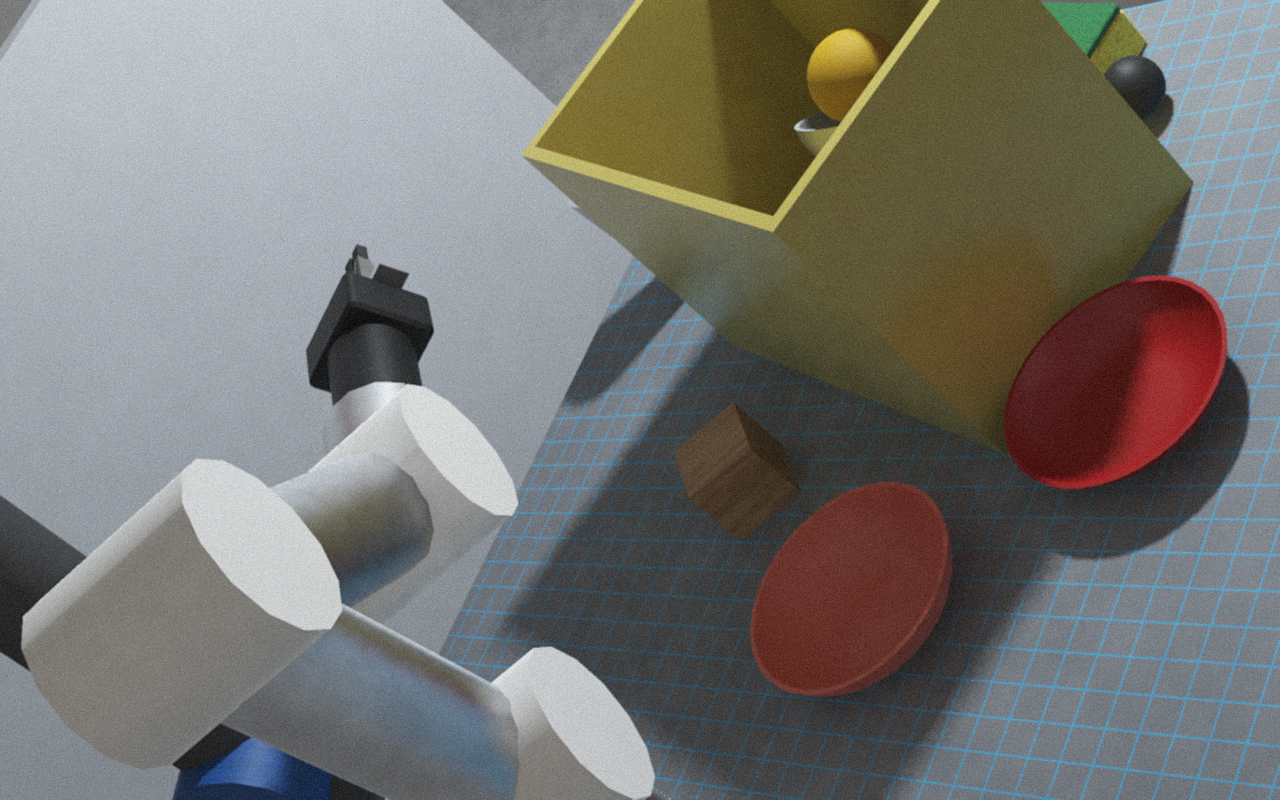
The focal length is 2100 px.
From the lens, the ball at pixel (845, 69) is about one hundred twenty-four centimetres away.
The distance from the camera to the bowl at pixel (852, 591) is one hundred twenty-four centimetres.
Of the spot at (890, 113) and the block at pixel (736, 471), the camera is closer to the spot at (890, 113).
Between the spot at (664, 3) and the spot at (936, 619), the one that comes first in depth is the spot at (936, 619).
